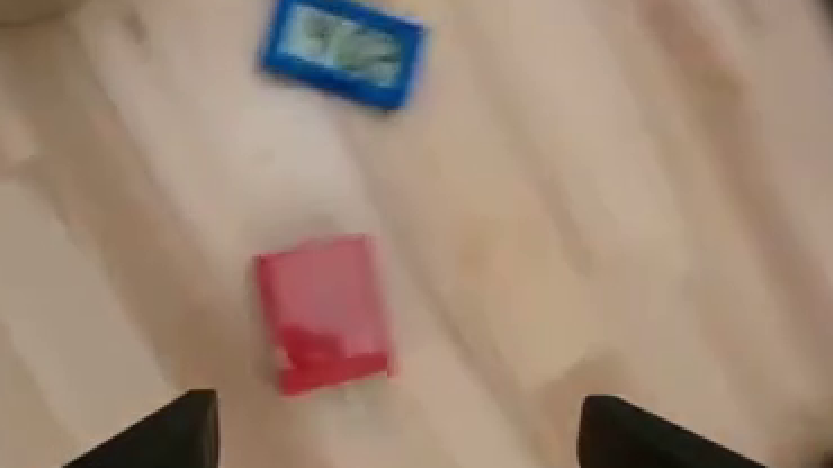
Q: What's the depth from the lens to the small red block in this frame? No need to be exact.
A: The small red block lies at roughly 28 cm from the camera.
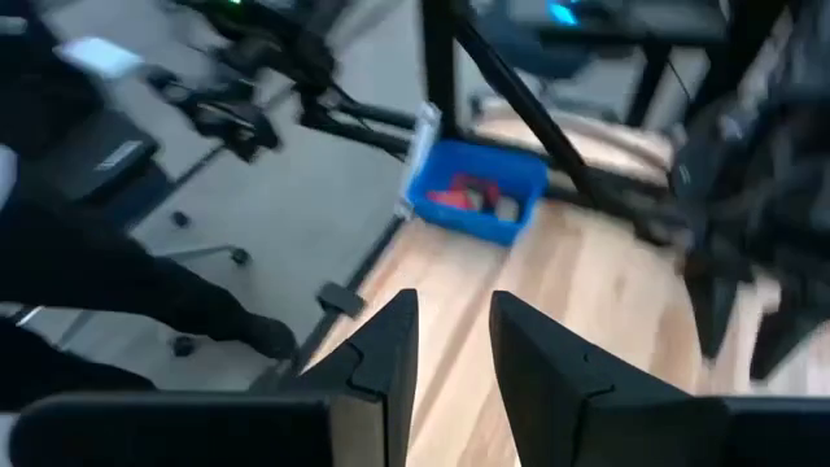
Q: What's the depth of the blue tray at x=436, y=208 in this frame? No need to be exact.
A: The blue tray at x=436, y=208 lies at roughly 52 cm from the camera.
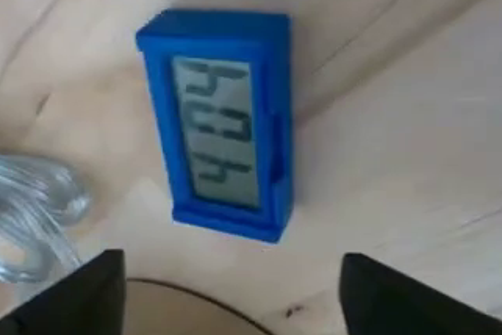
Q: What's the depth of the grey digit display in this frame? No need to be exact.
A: The grey digit display lies at roughly 13 cm from the camera.
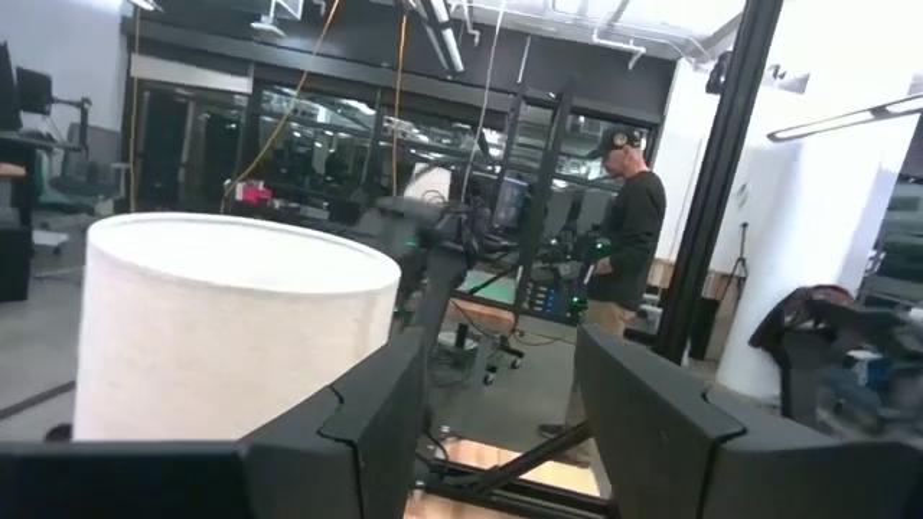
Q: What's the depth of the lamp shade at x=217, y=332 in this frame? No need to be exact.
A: The lamp shade at x=217, y=332 lies at roughly 20 cm from the camera.
